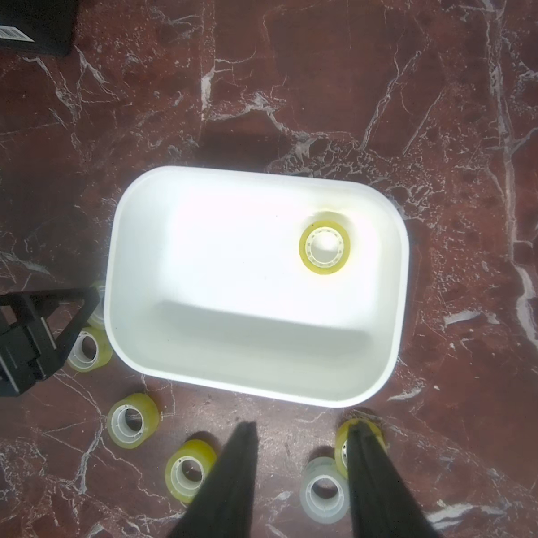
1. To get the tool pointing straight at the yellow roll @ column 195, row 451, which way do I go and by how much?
left by 4.1 inches and down by 7.8 inches
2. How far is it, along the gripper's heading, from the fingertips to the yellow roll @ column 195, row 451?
5.0 inches
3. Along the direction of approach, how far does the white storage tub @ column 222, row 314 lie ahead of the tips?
7.6 inches
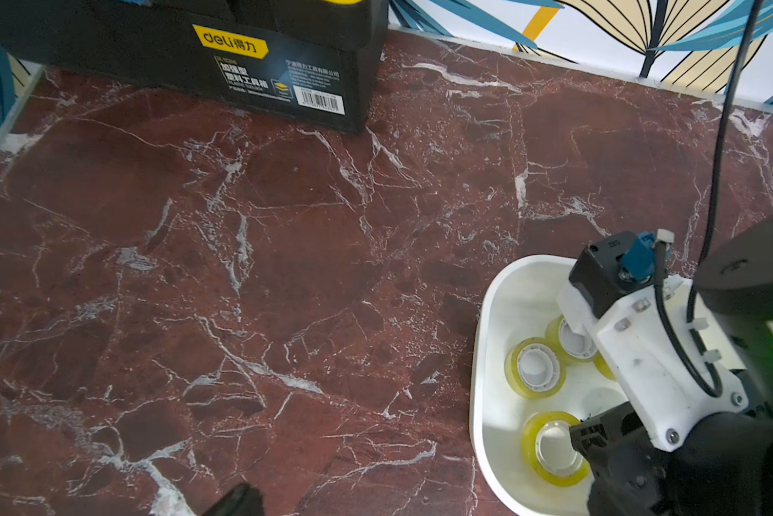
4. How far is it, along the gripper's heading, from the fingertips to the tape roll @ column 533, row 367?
6.5 inches
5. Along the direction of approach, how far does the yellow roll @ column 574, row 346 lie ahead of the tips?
7.1 inches
